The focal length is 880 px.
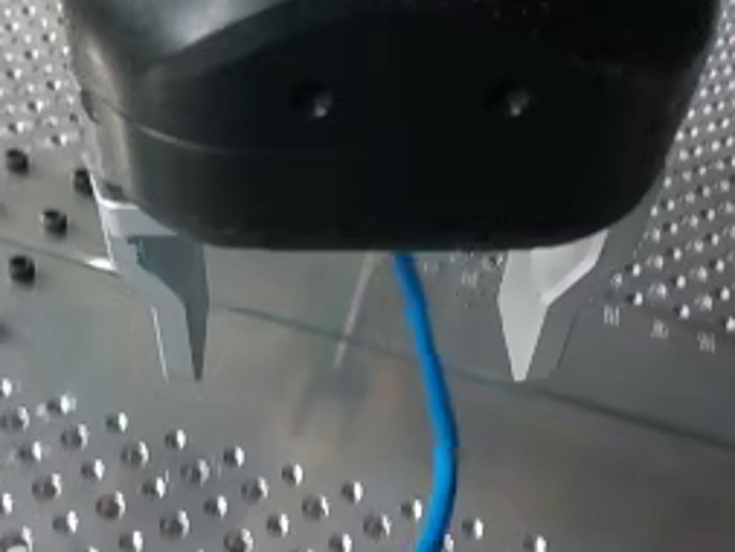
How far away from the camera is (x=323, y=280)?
0.356 meters

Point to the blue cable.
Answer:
(437, 431)

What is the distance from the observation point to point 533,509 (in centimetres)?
29.5

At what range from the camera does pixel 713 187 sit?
0.474 m

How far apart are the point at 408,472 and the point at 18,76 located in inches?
10.66

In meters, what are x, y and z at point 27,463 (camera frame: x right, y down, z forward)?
(-0.105, 0.058, 0.264)

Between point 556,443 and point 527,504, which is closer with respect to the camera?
point 527,504

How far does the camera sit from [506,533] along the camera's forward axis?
286 mm

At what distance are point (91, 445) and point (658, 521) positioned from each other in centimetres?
18.9

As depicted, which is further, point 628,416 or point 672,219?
point 672,219

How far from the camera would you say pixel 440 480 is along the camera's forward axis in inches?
11.30

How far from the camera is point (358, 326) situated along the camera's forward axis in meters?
0.341

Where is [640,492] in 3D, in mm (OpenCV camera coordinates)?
(93, 74, 311)

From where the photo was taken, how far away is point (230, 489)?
273 millimetres

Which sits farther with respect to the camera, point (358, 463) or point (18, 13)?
point (18, 13)

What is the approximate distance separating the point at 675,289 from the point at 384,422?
166 millimetres

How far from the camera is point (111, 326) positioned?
31.2cm

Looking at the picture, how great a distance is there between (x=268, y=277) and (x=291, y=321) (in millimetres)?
25
